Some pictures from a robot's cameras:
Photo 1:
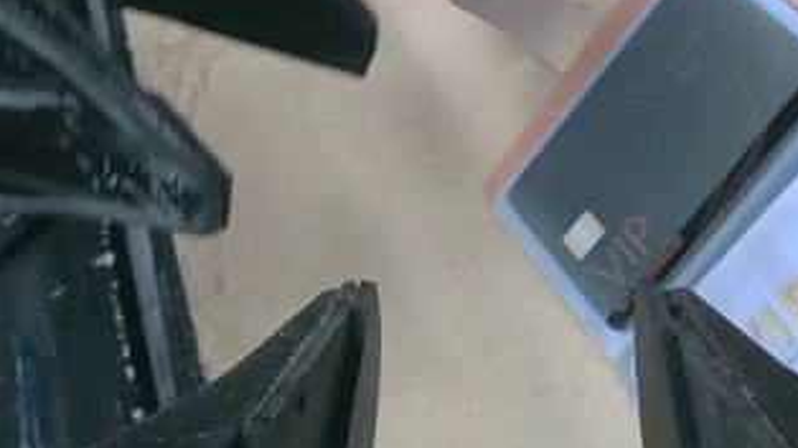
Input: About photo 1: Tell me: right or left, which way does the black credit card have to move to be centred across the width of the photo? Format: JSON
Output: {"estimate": "left"}
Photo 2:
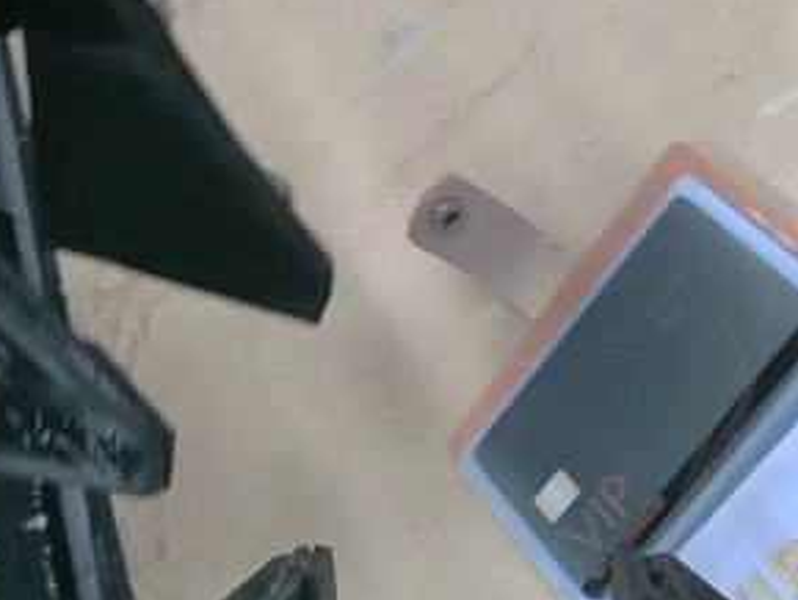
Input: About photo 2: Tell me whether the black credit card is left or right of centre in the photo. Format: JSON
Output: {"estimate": "right"}
